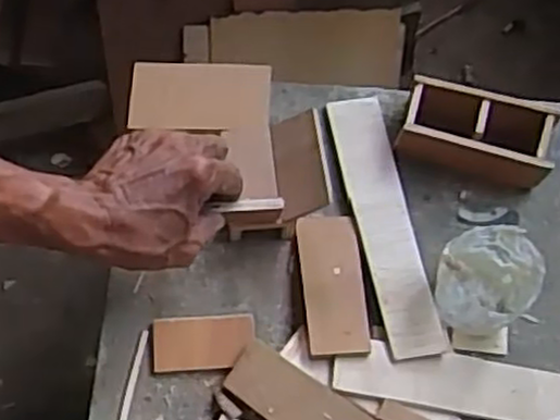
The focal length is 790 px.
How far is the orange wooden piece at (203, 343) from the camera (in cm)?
57.3
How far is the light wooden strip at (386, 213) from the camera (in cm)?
59.4
